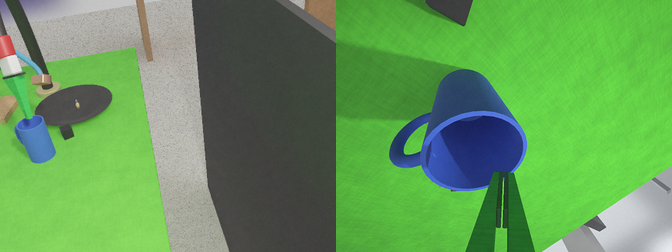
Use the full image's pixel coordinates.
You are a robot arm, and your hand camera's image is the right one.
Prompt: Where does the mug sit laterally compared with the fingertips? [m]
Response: Just about 0.047m to the left.

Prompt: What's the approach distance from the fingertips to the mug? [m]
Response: Close to 0.076m.

